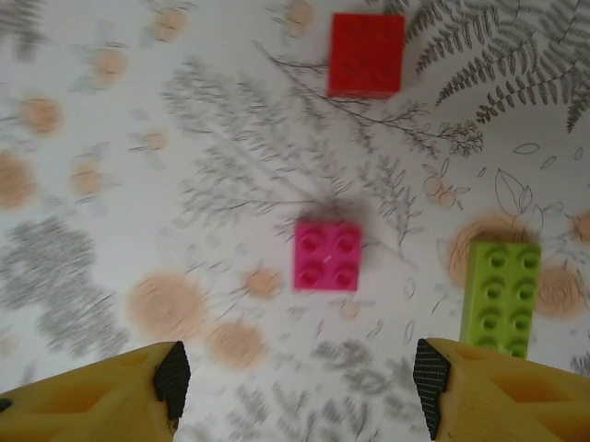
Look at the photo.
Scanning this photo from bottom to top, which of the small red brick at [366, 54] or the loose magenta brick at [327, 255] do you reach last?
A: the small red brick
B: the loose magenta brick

A

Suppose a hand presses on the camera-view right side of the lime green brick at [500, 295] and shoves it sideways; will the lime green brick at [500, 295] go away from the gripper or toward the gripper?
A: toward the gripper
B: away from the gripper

A

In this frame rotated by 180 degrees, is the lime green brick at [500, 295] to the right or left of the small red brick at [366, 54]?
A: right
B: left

B

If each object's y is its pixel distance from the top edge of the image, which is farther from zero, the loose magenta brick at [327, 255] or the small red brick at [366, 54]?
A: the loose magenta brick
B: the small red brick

A

